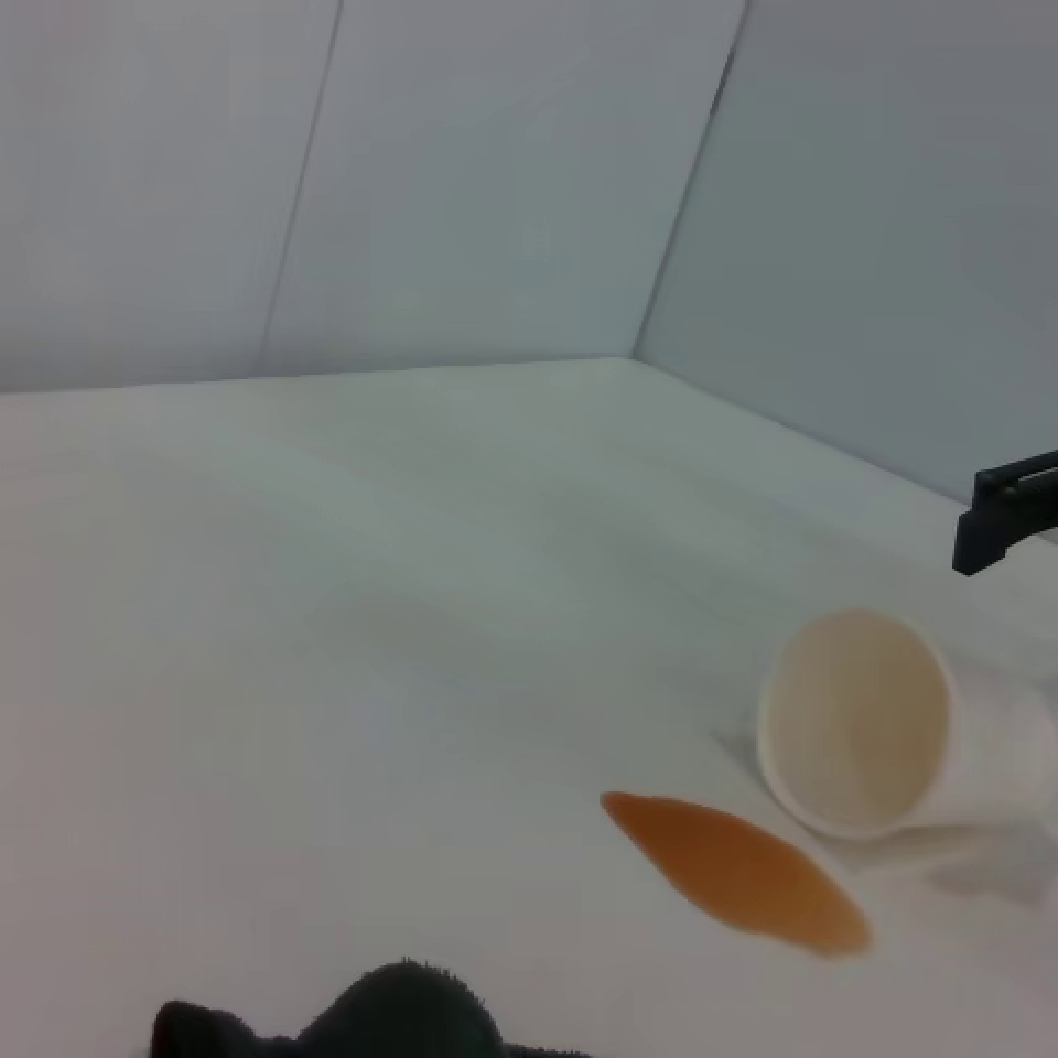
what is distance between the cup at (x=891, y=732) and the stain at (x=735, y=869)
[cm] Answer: Approximately 8.7 cm.
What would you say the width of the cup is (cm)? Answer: About 6.7 cm, judging by the image.
